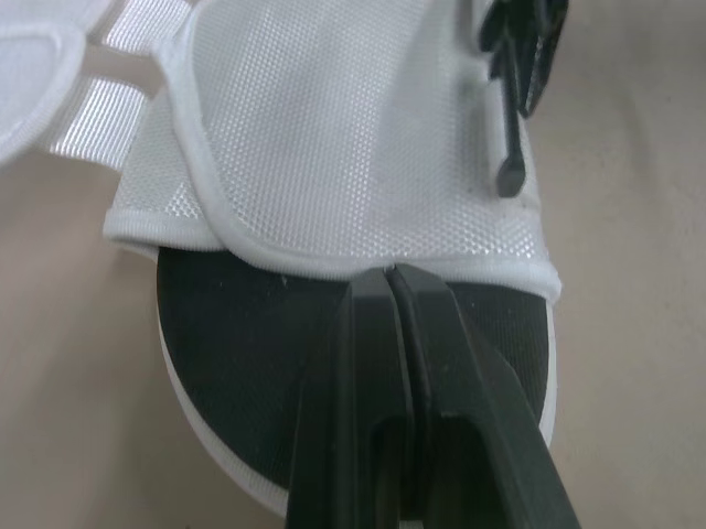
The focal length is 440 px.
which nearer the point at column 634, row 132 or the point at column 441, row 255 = point at column 441, row 255
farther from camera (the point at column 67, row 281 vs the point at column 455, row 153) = point at column 67, row 281
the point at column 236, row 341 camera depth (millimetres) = 99
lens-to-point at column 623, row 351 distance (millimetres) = 107
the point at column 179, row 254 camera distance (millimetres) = 112
